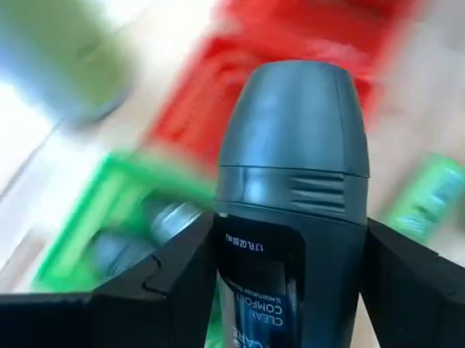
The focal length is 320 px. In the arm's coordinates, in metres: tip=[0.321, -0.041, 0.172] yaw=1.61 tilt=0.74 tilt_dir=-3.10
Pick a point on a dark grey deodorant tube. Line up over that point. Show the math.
Dark grey deodorant tube: pixel (293, 139)
Where the gripper would land: (284, 228)
Error right in the picture ≈ 0.001 m
Error up in the picture ≈ 0.015 m
Picture right, in the arm's axes = (cos(yaw), sin(yaw)) = (cos(1.61), sin(1.61)) = (-0.039, 0.999)
Picture up, in the arm's axes = (-sin(yaw), cos(yaw)) = (-0.999, -0.039)
Move = error right * picture right + error up * picture up = 0.001 * (-0.039, 0.999) + 0.015 * (-0.999, -0.039) = (-0.015, 0.000) m
New position = tip + move = (0.321, -0.041) + (-0.015, 0.000) = (0.306, -0.041) m
Distance to move = sqrt((-0.015)^2 + 0.000^2) = 0.015 m
Lined up already (within 0.02 m)? 0.015 < 0.02, so yes
